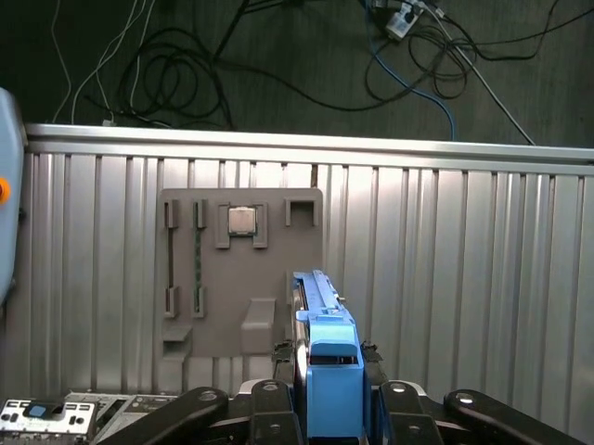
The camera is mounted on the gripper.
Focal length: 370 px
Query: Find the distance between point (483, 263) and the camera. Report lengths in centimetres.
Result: roughly 48.6 centimetres
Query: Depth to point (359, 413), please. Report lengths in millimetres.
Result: roughly 130 millimetres
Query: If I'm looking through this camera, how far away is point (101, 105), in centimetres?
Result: roughly 129.4 centimetres
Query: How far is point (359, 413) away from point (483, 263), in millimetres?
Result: roughly 422 millimetres
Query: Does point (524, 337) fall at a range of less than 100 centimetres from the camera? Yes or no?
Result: yes
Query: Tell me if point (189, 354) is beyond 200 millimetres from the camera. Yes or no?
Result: yes
